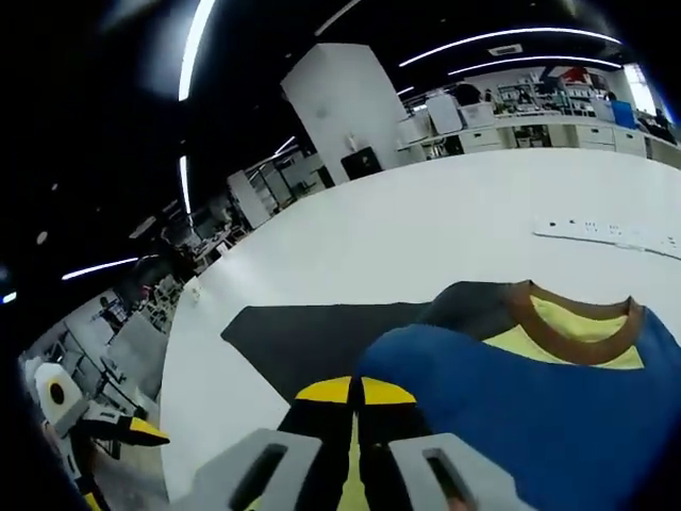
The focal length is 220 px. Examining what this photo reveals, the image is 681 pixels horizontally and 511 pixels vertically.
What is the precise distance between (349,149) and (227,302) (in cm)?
242.5

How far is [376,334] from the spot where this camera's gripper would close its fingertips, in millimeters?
88

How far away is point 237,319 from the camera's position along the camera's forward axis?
1.284 feet

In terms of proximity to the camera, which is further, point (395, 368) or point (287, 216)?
point (287, 216)

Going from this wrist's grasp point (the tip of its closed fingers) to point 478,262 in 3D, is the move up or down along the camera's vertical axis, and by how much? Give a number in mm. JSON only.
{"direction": "up", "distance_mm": 67}

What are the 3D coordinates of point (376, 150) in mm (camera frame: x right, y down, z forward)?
(272, -1404, 2296)

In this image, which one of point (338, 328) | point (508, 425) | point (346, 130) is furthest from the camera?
point (346, 130)

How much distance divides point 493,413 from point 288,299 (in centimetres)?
32.9

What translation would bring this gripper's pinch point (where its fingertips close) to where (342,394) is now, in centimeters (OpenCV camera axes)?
(-1.6, -0.2, -3.9)

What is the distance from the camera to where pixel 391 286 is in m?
0.270

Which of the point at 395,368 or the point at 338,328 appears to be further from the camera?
the point at 338,328

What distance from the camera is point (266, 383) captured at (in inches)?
8.65

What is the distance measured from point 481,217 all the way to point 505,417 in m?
0.293

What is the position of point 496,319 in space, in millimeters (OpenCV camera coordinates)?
(118, 38, 154)

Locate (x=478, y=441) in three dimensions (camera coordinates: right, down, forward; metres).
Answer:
(0.075, 0.100, 0.090)

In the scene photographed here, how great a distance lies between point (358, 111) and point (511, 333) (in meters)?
2.757

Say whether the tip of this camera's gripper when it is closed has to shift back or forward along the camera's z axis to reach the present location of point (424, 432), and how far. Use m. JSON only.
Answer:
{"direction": "back", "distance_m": 0.067}

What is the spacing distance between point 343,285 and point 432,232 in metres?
0.160

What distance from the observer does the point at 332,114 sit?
2.248 metres

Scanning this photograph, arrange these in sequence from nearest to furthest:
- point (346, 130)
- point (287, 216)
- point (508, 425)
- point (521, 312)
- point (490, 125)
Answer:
point (508, 425), point (521, 312), point (287, 216), point (490, 125), point (346, 130)

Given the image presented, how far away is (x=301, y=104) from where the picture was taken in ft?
7.840

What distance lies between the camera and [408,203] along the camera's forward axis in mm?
487

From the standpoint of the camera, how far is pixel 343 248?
0.434m

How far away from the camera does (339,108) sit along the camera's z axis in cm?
214.0

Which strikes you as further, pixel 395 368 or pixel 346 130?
pixel 346 130

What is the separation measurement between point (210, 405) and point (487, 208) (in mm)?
514

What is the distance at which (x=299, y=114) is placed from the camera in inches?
99.79
